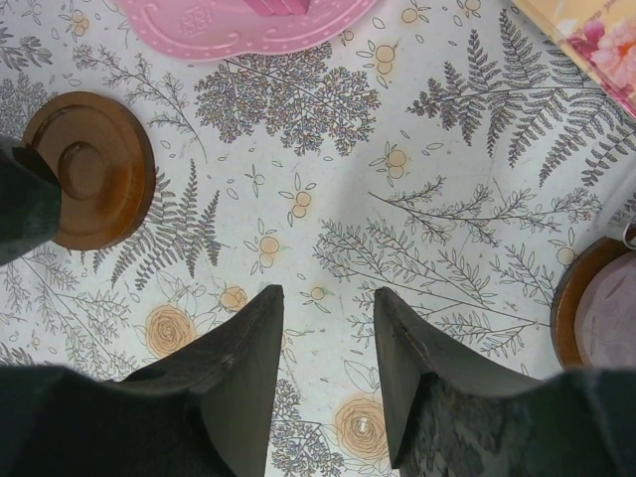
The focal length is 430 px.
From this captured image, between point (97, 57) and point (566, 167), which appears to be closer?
point (566, 167)

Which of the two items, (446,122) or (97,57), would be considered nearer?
(446,122)

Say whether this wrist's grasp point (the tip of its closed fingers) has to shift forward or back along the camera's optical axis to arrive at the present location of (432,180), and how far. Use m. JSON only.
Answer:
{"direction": "forward", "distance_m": 0.092}

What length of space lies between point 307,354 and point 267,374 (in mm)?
159

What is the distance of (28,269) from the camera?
1.093 ft

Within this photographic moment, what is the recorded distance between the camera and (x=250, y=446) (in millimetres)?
92

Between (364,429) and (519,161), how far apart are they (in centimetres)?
18.1

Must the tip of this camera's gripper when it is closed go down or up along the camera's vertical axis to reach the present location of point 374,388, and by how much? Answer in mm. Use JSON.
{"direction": "down", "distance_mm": 71}

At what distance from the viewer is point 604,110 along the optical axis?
214 millimetres

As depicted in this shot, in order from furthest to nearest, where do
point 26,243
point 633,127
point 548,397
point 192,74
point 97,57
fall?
point 97,57 → point 192,74 → point 26,243 → point 633,127 → point 548,397

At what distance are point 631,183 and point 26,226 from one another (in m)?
0.32

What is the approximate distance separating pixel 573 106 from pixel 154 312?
0.940 feet

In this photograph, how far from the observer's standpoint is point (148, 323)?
0.996 ft

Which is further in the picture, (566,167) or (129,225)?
(129,225)

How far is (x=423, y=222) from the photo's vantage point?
0.801 ft

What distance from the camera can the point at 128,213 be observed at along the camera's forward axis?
0.29 meters

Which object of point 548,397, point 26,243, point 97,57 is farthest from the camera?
point 97,57

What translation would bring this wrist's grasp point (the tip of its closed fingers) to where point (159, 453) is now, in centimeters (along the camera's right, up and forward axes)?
(-2.3, -0.6, -9.7)

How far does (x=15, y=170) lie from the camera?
0.22m

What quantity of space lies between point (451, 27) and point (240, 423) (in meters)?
0.23

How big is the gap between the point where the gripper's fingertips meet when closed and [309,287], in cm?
11.8

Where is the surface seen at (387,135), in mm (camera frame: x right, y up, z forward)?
(40, 59, 247)

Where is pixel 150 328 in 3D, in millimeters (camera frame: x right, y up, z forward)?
(-117, -63, 303)

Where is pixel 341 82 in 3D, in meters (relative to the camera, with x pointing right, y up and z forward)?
(0.014, 0.091, 0.253)

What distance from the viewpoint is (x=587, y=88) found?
21.6cm

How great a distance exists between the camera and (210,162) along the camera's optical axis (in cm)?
28.2

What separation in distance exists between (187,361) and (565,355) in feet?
0.69
